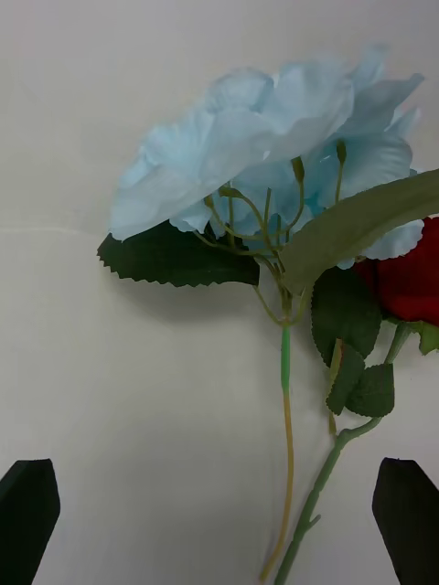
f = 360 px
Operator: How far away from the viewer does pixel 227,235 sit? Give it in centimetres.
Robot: Roughly 17.3 centimetres from the viewpoint.
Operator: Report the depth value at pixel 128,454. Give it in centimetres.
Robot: Roughly 20.5 centimetres from the viewpoint.
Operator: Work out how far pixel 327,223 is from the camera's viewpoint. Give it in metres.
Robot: Around 0.127 metres.
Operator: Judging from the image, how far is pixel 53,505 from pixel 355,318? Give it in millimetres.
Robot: About 172 millimetres apart.
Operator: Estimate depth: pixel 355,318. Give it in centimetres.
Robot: I'd estimate 20.8 centimetres.
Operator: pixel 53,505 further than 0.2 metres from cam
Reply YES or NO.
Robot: NO
